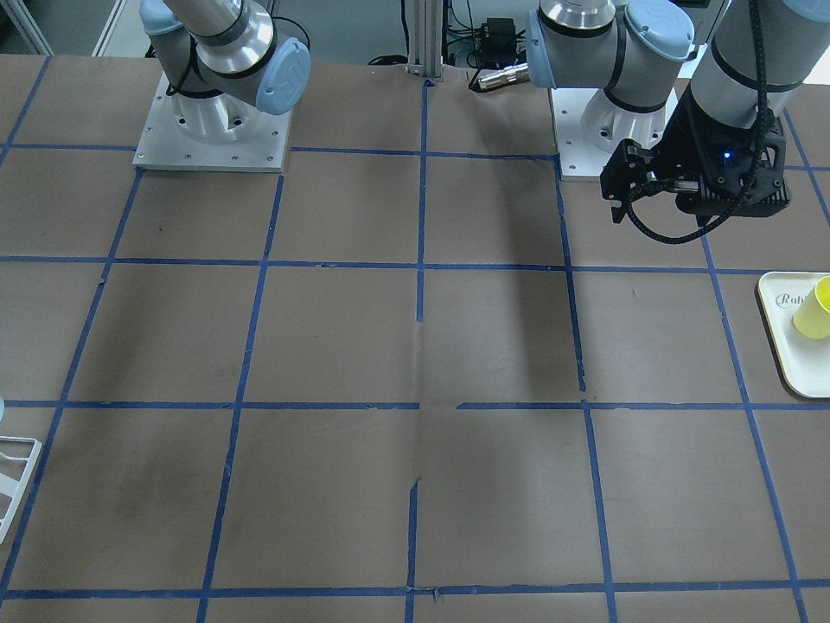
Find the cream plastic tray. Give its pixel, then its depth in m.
(826, 367), 0.910 m
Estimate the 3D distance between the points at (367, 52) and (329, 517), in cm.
195.2
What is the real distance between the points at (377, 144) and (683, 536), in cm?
81.0
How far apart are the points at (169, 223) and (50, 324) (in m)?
0.23
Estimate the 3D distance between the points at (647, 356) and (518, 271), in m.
0.24
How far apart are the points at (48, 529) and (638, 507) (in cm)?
74.6
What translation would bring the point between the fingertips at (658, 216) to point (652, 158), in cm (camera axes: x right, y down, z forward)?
-3.4, -3.8, -9.1
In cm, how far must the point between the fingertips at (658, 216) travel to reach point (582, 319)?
31.7
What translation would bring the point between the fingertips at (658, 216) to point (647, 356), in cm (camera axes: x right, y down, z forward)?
6.8, 16.7, 26.5
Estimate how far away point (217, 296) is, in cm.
92.8
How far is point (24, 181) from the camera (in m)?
1.03
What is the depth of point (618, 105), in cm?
103.2
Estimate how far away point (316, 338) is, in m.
0.90
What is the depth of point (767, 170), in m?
0.55
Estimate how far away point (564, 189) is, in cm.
106.7
